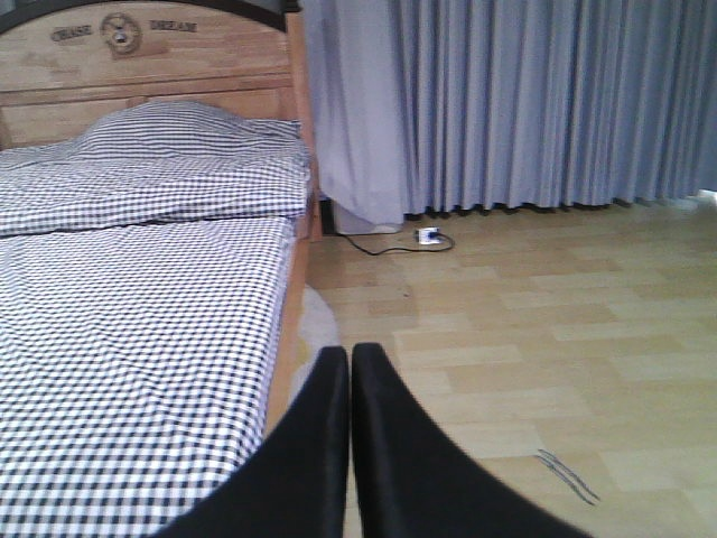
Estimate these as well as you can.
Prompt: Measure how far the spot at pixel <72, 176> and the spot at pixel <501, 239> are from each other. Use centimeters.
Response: Approximately 167.7 cm

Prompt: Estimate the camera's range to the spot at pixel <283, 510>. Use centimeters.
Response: Approximately 7.2 cm

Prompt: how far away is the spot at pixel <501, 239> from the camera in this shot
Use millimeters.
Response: Approximately 2406 mm

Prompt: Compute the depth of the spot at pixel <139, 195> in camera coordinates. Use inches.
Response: Approximately 58.1 in

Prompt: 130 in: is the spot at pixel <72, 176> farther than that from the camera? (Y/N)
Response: N

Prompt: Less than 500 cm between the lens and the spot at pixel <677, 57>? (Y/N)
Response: Y

